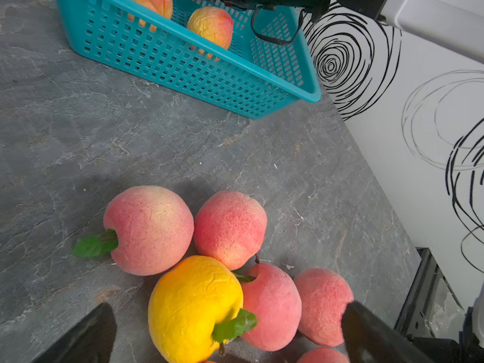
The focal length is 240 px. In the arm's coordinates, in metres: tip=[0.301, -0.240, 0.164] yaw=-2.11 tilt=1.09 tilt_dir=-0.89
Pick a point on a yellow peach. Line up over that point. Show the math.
Yellow peach: at (195, 308)
Where the gripper would land: (129, 318)
Error right in the picture ≈ 0.031 m
Error up in the picture ≈ 0.005 m
Picture right, in the arm's axes = (cos(yaw), sin(yaw)) = (cos(-2.11), sin(-2.11)) = (-0.513, -0.858)
Picture up, in the arm's axes = (-sin(yaw), cos(yaw)) = (0.858, -0.513)
Move = error right · picture right + error up · picture up = 0.031 · (-0.513, -0.858) + 0.005 · (0.858, -0.513) = (-0.012, -0.029) m
New position = tip + move = (0.301, -0.240) + (-0.012, -0.029) = (0.289, -0.269) m
Distance to move = √((-0.012)² + (-0.029)²) = 0.031 m
Lined up already (within 0.02 m)? 0.031 ≥ 0.02, so no
